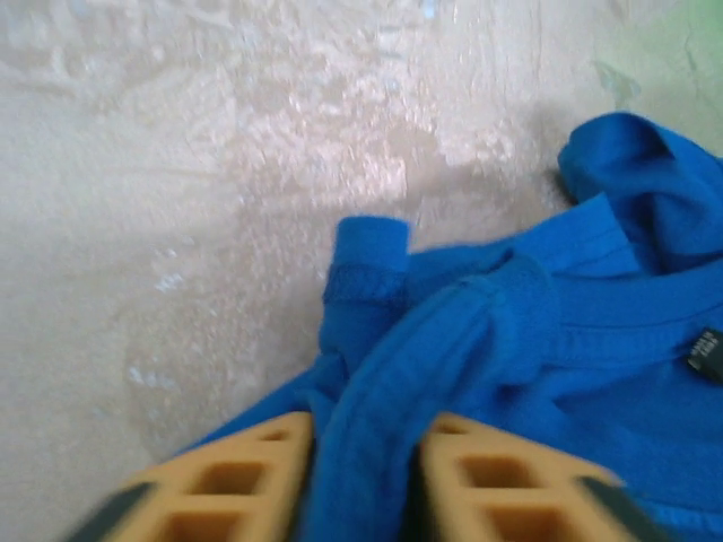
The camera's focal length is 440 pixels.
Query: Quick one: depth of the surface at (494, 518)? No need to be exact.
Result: That's 6 centimetres.
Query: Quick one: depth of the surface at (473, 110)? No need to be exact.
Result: That's 18 centimetres.
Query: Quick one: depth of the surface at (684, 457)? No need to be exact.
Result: That's 12 centimetres.
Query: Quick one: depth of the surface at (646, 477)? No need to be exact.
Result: That's 11 centimetres.
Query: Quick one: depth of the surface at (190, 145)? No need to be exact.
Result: That's 13 centimetres.
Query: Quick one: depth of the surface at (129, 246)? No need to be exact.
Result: That's 11 centimetres.
